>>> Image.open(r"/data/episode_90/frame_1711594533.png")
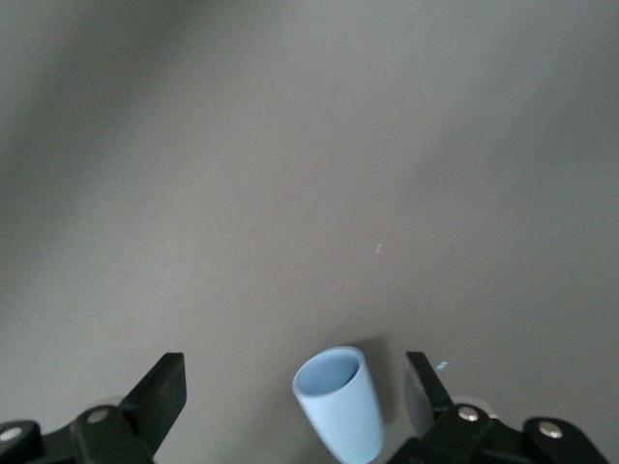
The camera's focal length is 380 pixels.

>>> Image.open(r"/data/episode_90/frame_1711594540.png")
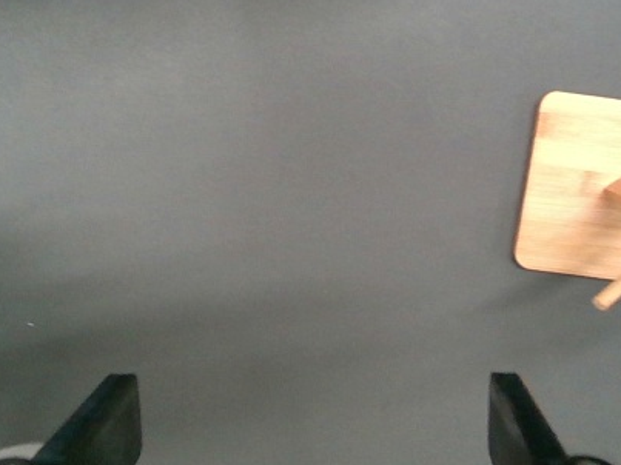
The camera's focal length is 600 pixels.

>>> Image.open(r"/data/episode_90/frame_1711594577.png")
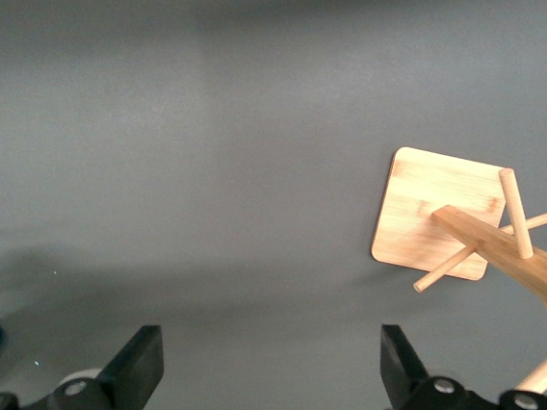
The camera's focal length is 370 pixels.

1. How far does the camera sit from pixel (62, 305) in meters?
about 0.581 meters
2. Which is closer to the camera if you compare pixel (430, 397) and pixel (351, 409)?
pixel (430, 397)
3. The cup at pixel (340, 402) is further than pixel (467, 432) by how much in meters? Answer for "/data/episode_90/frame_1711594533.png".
about 0.262 meters
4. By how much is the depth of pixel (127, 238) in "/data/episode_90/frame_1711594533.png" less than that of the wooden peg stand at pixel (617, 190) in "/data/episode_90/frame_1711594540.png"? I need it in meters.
0.072 meters
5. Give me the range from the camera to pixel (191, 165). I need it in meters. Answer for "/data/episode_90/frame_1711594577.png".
about 0.532 meters
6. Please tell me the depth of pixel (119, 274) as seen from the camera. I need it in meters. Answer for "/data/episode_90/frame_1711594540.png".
about 0.589 meters
